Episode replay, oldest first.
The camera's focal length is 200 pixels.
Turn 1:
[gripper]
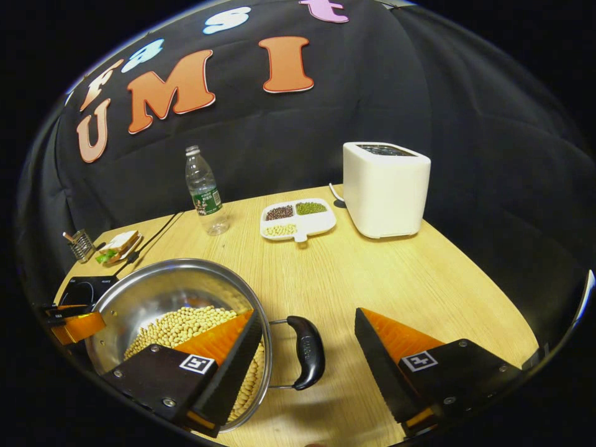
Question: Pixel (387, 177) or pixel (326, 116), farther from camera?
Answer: pixel (326, 116)

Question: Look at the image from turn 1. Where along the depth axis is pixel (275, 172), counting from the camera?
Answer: 62.4 cm

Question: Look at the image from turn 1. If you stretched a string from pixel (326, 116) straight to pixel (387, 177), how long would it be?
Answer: 42.9 cm

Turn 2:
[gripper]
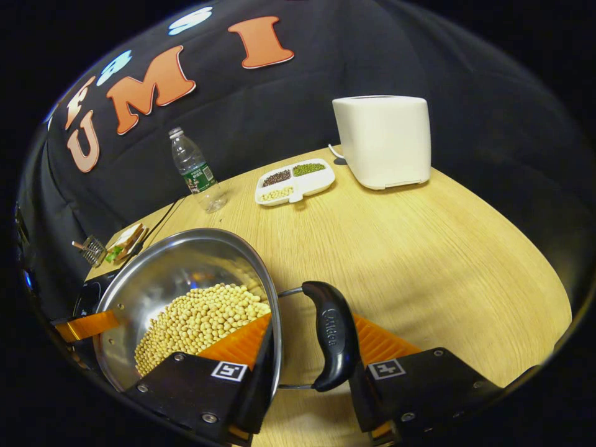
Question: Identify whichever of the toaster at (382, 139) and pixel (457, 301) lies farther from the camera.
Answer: the toaster at (382, 139)

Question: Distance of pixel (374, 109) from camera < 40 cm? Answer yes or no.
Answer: yes

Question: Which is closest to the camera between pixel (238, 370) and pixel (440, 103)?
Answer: pixel (238, 370)

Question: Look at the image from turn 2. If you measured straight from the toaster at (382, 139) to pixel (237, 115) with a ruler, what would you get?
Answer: 47.8 cm

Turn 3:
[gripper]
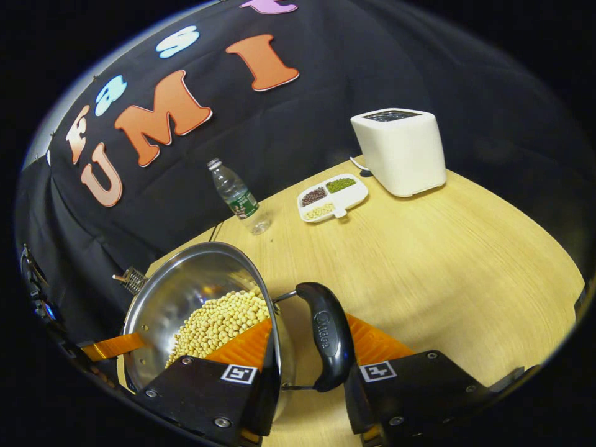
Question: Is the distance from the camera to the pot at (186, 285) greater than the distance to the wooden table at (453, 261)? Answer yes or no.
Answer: yes

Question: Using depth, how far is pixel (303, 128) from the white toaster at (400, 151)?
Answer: 41.8 cm

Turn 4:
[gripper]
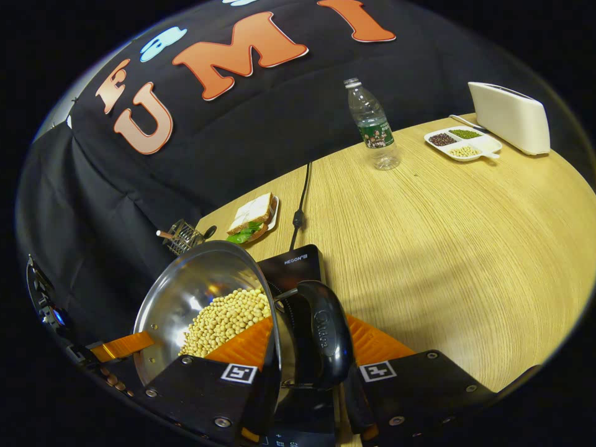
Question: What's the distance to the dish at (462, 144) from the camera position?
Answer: 26.9 cm

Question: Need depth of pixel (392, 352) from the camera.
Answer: 7.0 cm

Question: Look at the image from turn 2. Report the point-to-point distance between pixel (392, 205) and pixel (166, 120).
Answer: 69.4 cm

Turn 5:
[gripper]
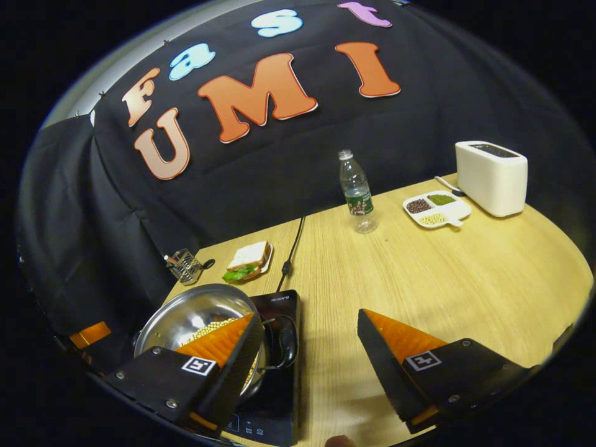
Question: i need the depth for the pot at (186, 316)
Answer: 29.2 cm

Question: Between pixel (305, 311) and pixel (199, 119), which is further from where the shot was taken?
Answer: pixel (199, 119)

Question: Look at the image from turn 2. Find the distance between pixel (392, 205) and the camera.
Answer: 24.0 cm

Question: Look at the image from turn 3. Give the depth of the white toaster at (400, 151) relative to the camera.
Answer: 25.1 cm

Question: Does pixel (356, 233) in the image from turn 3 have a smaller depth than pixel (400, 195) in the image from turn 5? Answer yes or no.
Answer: yes

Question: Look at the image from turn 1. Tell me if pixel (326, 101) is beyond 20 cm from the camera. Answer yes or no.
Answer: yes

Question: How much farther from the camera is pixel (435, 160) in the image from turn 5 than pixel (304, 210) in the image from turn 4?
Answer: 18.3 cm

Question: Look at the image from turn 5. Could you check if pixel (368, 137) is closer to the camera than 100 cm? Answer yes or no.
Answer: yes

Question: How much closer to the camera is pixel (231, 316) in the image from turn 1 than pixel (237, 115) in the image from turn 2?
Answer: 29.6 cm

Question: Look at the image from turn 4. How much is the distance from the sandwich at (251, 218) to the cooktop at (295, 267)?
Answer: 18.1 cm

